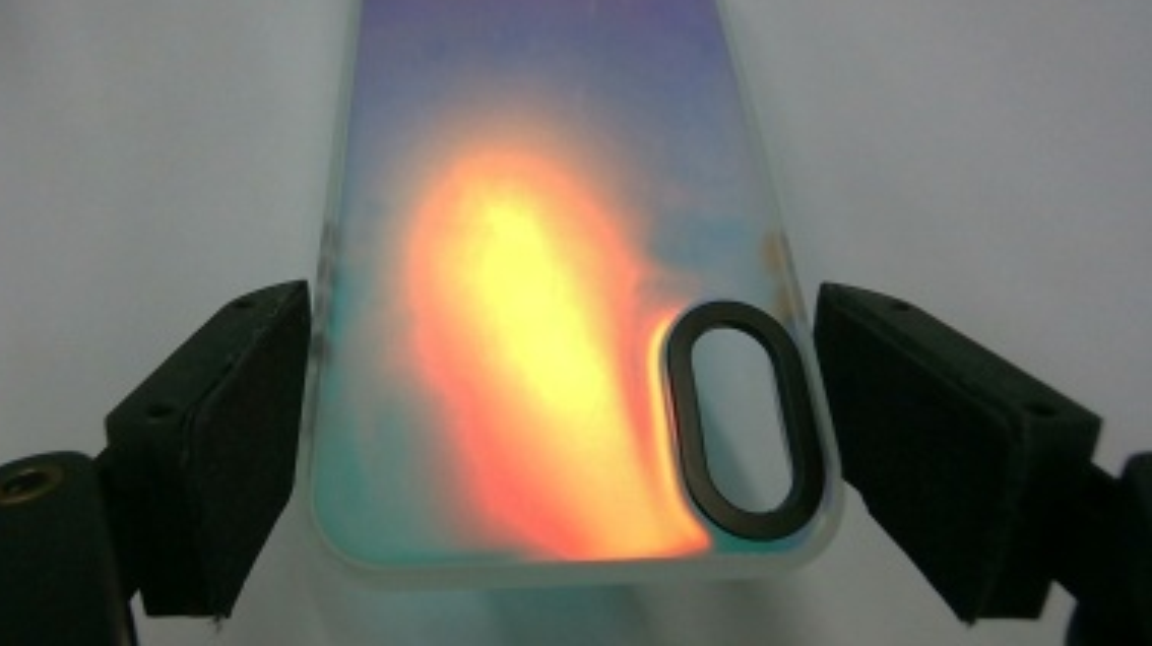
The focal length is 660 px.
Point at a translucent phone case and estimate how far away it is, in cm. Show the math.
Location: (553, 242)
Opposite edges: (324, 249), (781, 249)
Size in pixels = 781 - 324 = 457 px
Real size ≈ 6.7 cm
Distance from the camera = focal length * real size / size in pixels = 660 * 6.7 / 457 = 9.7 cm
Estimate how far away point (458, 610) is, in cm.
11.5
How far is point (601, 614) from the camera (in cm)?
10.1
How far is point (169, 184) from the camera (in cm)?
14.8
